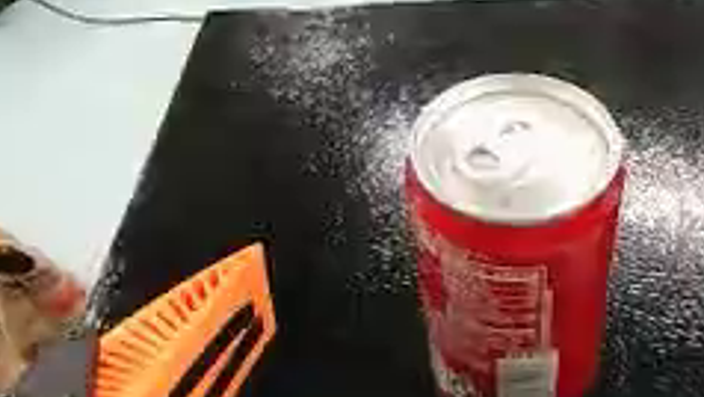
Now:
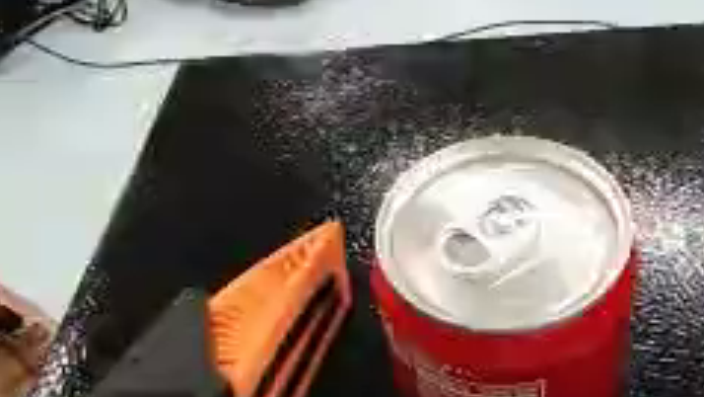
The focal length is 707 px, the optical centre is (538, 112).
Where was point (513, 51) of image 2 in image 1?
[514, 12]
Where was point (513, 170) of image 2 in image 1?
[522, 101]
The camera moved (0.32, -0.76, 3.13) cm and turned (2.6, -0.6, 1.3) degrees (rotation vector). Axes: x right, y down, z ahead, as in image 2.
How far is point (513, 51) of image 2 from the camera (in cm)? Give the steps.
Same point in image 1: (514, 12)
Lens distortion: small
With the camera's turn undone = (514, 12) rotated by (-2.6, 0.6, -1.3) degrees = (520, 45)
Parallax in x = 520 - 513 = 7 px, too small to triangulate
Depth by eye ≈ 38.8 cm
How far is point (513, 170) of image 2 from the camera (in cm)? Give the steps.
Same point in image 1: (522, 101)
Lens distortion: small
With the camera's turn undone = (522, 101) rotated by (-2.6, 0.6, -1.3) degrees = (530, 133)
Parallax in y = 133 - 170 = -37 px
Pixels from centre = 133 - 112 = 21 px
Depth = (focal length * move down - pixels from centre * move ahead) / parallax = (707 * (-0.76) - 21 * 3.13) / (-37) = (-537.32 - 65.73) / (-37) = -603.05 / (-37) = 16.3 cm
